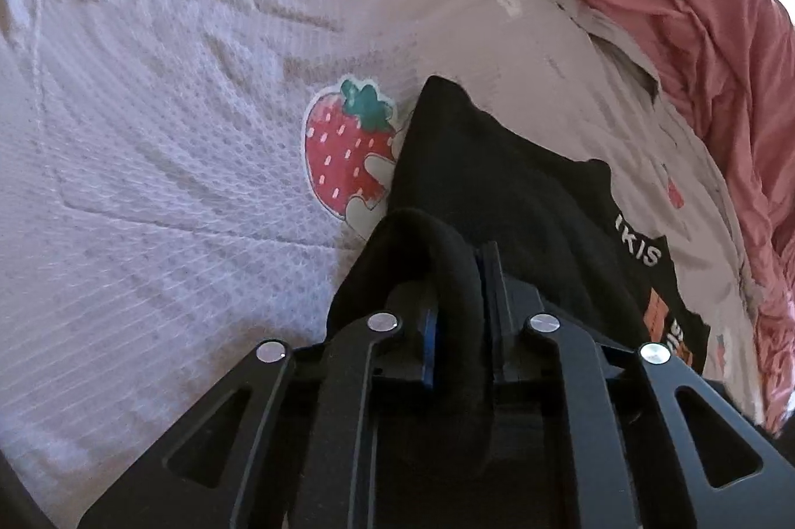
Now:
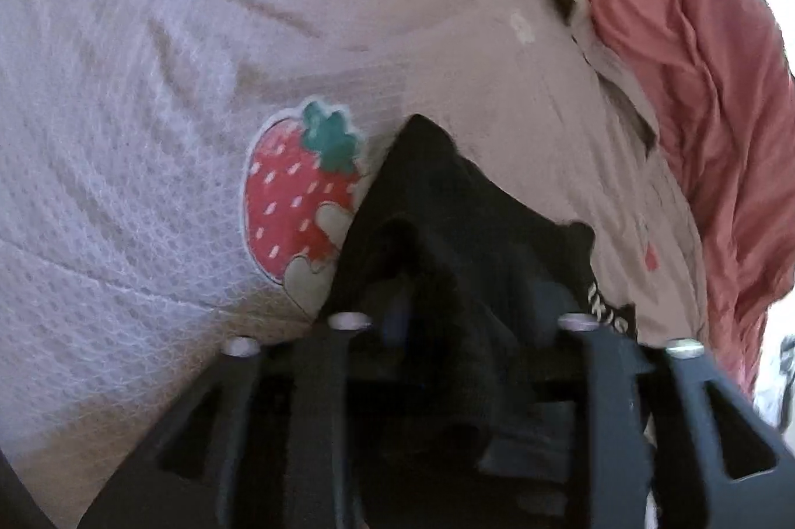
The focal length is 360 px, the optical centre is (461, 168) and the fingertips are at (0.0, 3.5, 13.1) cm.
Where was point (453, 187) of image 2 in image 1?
[474, 136]
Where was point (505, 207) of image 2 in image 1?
[524, 149]
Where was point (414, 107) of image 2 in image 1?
[429, 74]
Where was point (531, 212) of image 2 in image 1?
[548, 152]
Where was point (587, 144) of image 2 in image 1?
[590, 95]
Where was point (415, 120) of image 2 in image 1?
[432, 80]
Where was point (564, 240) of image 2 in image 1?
[586, 177]
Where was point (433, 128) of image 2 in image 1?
[449, 85]
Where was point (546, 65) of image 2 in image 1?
[539, 32]
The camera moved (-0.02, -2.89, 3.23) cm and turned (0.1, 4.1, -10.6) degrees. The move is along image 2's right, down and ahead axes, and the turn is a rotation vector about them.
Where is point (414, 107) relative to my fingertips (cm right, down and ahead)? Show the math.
Match in image 1: (429, 74)
Lens distortion: small
With the camera's turn undone = (429, 74) rotated by (-0.1, -4.1, 10.6) degrees = (421, 67)
Shift in y = 67 - 107 = -40 px
Pixels from centre = 67 - 168 = -101 px
Depth = (focal length * move down - pixels from centre * move ahead) / shift = (360 * (-2.89) - (-101) * 3.23) / (-40) = (-1040.4 - (-326.23)) / (-40) = -714.17 / (-40) = 17.9 cm
Right of the camera = (x - centre x) * depth / focal length = (414 - 461) * 17.9 / 360 = -2.3 cm
Down from the camera = (y - centre y) * depth / focal length = (107 - 168) * 17.9 / 360 = -3.0 cm
From the fingertips = (right, down, depth) - fingertips = (-2.3, -3.0, 17.9) - (0.0, 3.5, 13.1) = (-2.3, -6.5, 4.8) cm
If I closed now, would that point be between the fingertips? no
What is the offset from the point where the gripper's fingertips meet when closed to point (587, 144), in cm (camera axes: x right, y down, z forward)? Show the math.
Match in image 1: (590, 95)
Lens distortion: too large to triangulate
Estimated depth: about 32.7 cm
Right of the camera: about 12.0 cm
Down from the camera: about -2.3 cm
From the fingertips = (right, down, depth) - fingertips = (12.0, -2.3, 32.7) - (0.0, 3.5, 13.1) = (12.0, -5.8, 19.6) cm
If I closed now, would that point be between the fingertips? no
